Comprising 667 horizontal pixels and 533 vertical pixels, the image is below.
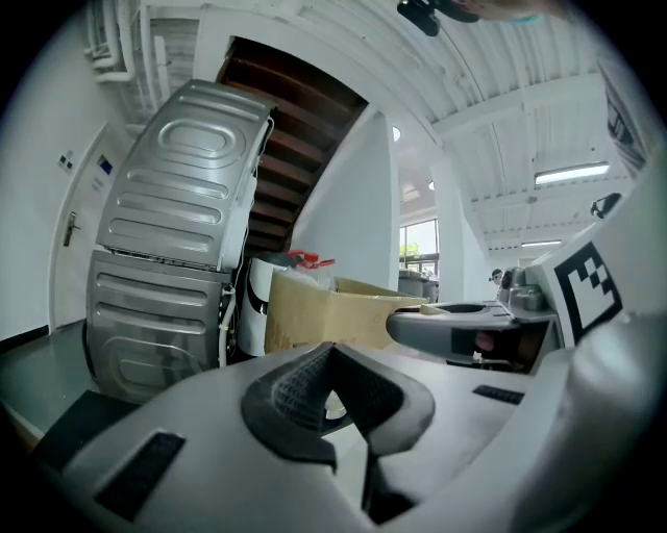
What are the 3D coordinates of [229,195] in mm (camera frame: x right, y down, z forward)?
(-356, -252, 467)

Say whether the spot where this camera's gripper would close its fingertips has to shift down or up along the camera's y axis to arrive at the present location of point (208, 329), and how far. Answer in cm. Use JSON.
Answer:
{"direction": "down", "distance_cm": 15.1}

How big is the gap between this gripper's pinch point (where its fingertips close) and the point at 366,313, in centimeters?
33.3

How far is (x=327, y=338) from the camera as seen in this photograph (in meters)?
0.369

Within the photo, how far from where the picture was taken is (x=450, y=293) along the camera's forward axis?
1.224m

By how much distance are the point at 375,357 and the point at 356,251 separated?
108.1 centimetres

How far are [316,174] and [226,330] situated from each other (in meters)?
1.691

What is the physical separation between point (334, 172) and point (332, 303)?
1.731 m

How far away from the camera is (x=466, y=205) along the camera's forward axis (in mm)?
2263

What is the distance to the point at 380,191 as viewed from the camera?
39.96 inches

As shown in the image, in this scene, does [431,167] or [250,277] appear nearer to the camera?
[250,277]

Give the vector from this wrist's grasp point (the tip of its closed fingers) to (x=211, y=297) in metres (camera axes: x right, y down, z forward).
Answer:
(-0.397, 0.043, 0.322)

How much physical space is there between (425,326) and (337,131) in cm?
183.8

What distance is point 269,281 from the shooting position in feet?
3.694

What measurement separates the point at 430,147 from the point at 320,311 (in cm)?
194.7

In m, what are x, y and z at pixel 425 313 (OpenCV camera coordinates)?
(0.085, 0.043, 0.129)

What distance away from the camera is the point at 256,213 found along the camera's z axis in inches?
69.22

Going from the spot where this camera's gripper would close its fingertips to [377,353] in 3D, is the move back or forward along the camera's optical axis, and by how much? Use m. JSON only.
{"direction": "back", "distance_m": 0.023}

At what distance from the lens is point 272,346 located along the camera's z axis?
60.4 centimetres

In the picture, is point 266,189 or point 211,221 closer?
point 211,221

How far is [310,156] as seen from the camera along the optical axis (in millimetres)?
1377

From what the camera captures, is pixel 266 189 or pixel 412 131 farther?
pixel 266 189

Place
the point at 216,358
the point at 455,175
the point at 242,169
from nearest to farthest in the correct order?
the point at 216,358 → the point at 242,169 → the point at 455,175

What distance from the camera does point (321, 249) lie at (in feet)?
5.189

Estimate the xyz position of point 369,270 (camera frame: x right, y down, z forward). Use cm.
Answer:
(24.4, 1.9, 100.8)

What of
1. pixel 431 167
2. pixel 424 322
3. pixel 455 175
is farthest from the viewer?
pixel 431 167

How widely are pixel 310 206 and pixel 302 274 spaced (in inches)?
66.24
